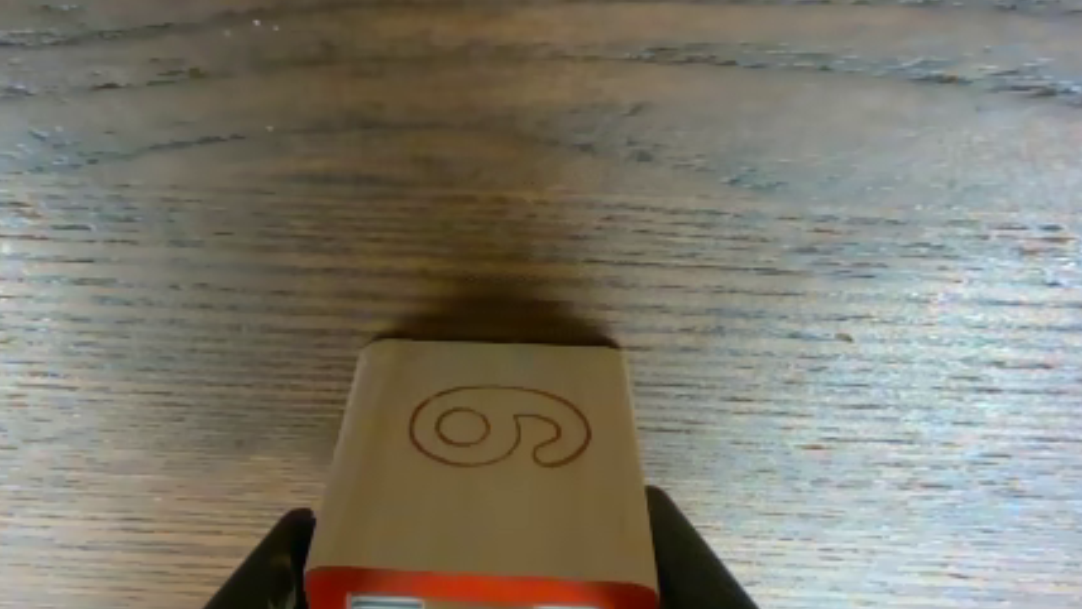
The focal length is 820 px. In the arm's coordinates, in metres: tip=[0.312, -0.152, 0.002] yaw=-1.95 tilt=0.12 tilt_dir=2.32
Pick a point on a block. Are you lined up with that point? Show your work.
Block: at (484, 595)
Spot straight below the gripper: (452, 469)
Gap right in the image ≈ 0.004 m
Gap up in the image ≈ 0.018 m, after correcting for the viewing angle (in raw pixels, the point is below the landing spot)
Image right, in the arm's axes = (cos(yaw), sin(yaw)) = (cos(-1.95), sin(-1.95)) = (-0.370, -0.929)
Image up, in the arm's axes = (-sin(yaw), cos(yaw)) = (0.929, -0.370)
Move = gap right × image right + gap up × image up = 0.004 × (-0.370, -0.929) + 0.018 × (0.929, -0.370) = (0.015, -0.010) m
New position = tip + move = (0.312, -0.152) + (0.015, -0.010) = (0.327, -0.162) m
Length of the move = √(0.015² + (-0.010)²) = 0.018 m
Lined up (within 0.02 m)? 0.018 < 0.02, so yes
